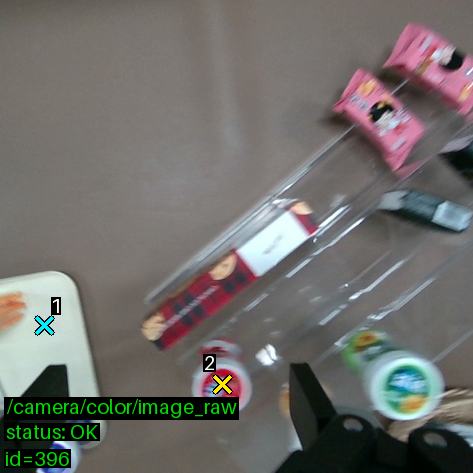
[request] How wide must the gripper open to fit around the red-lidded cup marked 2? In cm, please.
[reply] 5.7 cm
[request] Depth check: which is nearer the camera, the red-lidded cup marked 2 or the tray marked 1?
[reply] the red-lidded cup
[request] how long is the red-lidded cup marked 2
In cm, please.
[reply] 8.4 cm
